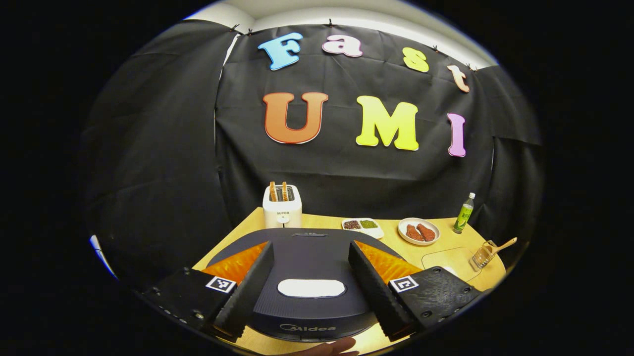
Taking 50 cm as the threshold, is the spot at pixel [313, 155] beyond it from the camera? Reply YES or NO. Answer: YES.
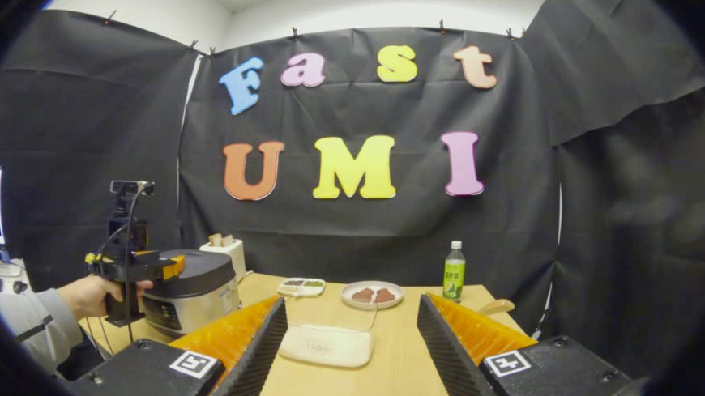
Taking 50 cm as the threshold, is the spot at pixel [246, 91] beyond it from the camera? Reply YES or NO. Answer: YES.
